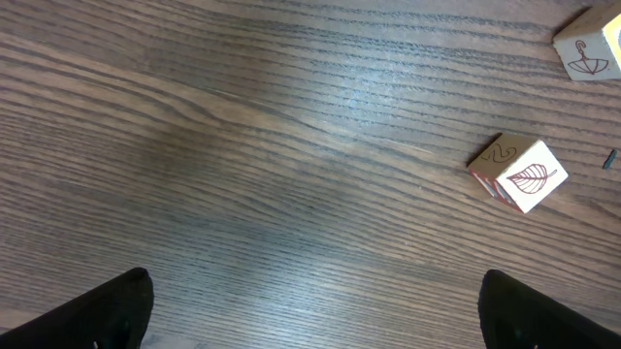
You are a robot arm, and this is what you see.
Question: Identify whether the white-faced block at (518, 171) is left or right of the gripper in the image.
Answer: Right.

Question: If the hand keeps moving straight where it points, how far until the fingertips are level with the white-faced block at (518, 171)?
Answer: 0.078 metres.

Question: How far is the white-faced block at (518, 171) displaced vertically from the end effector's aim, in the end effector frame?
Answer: Up: 0.002 metres.

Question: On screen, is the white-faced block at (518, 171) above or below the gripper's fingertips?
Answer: Above.

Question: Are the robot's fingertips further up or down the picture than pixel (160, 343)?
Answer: Up.

